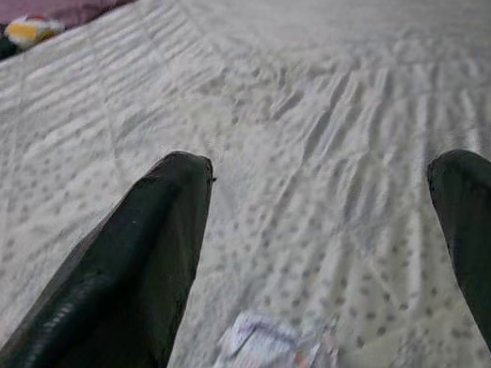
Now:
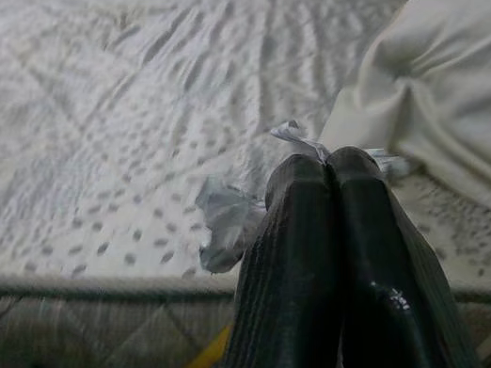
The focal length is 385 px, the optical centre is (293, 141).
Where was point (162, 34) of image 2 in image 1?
[321, 112]
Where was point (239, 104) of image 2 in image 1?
[400, 255]
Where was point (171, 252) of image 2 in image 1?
out of view
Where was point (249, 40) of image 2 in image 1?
[410, 145]
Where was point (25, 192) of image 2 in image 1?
[200, 333]
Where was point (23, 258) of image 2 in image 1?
out of view
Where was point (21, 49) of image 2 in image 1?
[194, 103]
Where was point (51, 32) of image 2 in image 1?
[219, 82]
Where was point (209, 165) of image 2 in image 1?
[368, 350]
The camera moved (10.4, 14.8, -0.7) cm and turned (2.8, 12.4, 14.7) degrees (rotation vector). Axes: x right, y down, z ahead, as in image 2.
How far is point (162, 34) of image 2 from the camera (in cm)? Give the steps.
Match in image 1: (321, 112)
Lens distortion: small
Corrected for the turn = (321, 112) rotated by (-2.8, -12.4, -14.7) degrees = (232, 135)
Disparity in y = 135 - 34 = 101 px
Pixels from centre = 135 - 141 = -6 px
Depth = (focal length * move down - pixels from centre * move ahead) / disparity = (385 * 14.8 - (-6) * (-0.7)) / 101 = (5698 - 4.2) / 101 = 5693.8 / 101 = 56.4 cm
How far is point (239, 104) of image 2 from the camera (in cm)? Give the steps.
Match in image 1: (400, 255)
Lens distortion: small
Corrected for the turn = (400, 255) rotated by (-2.8, -12.4, -14.7) degrees = (342, 251)
Disparity in y = 251 - 104 = 147 px
Pixels from centre = 251 - 141 = 110 px
Depth = (focal length * move down - pixels from centre * move ahead) / disparity = (385 * 14.8 - 110 * (-0.7)) / 147 = (5698 - (-77)) / 147 = 5775 / 147 = 39.3 cm
